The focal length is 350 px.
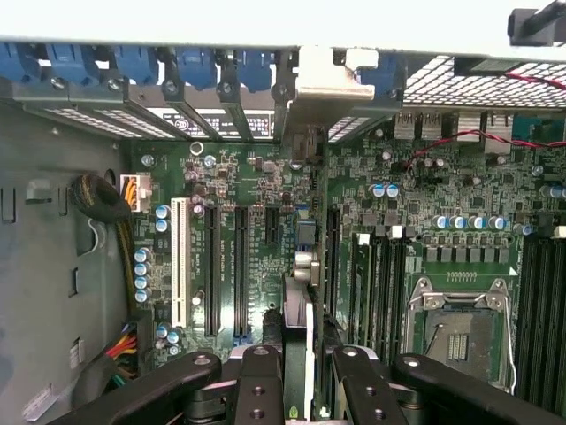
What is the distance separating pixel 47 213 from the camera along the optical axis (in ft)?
0.52

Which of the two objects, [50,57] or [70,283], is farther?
[70,283]

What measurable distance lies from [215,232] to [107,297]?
7.8cm

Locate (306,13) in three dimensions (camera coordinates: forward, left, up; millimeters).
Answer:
(85, -6, 50)

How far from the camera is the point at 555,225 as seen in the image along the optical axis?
0.24m

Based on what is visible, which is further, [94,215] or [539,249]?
[539,249]

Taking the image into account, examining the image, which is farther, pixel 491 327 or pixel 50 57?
pixel 491 327

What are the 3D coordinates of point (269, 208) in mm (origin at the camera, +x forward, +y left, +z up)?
(230, 8, 5)

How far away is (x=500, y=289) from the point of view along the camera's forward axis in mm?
248

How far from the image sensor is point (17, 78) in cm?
11.8

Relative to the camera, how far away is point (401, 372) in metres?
0.10

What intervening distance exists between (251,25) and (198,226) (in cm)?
16.9

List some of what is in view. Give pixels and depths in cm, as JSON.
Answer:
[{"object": "motherboard", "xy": [229, 221], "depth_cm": 23.8}, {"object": "empty CPU socket", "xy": [460, 328], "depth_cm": 24.8}, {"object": "gpu", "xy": [299, 319], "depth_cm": 13.3}]

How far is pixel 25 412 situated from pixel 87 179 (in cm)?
10.7

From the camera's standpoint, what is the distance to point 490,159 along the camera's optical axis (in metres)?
0.24

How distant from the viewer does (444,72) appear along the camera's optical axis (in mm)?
143

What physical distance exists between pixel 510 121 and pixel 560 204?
0.09 metres

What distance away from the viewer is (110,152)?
8.52 inches
